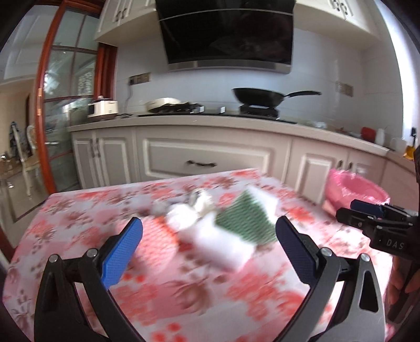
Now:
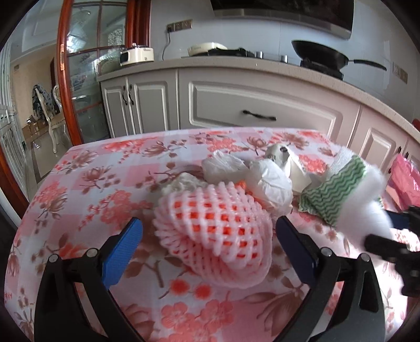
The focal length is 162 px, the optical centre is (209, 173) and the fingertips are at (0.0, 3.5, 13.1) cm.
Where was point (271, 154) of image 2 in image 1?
[189, 198]
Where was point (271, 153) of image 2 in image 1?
[189, 197]
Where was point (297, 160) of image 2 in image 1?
[206, 199]
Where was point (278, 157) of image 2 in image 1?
[190, 200]
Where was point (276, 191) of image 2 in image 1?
[175, 222]
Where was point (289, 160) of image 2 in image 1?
[200, 200]
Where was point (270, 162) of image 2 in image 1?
[179, 205]
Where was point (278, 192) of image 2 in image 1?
[177, 223]
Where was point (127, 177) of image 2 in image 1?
[97, 217]
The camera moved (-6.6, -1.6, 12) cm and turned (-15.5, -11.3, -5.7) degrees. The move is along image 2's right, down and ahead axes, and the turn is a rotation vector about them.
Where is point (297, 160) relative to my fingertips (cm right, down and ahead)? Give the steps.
Same point in image 1: (206, 199)
Lens distortion: too large to triangulate
Depth by eye: about 21.2 cm
Right of the camera: about 12.8 cm
Down from the camera: about -1.9 cm
From the fingertips = (right, down, depth) - fingertips = (12.8, -1.9, 21.2) - (0.0, 3.5, 13.1) = (12.8, -5.4, 8.1) cm
If I closed now, would that point be between the fingertips? no
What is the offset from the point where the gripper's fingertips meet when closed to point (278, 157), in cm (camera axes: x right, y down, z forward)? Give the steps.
Same point in image 1: (190, 200)
Lens distortion: too large to triangulate
Depth by eye: about 21.3 cm
Right of the camera: about 9.8 cm
Down from the camera: about -2.2 cm
From the fingertips = (right, down, depth) - fingertips = (9.8, -2.2, 21.3) - (0.0, 3.5, 13.1) = (9.8, -5.7, 8.2) cm
If I closed now, would that point be between the fingertips? no
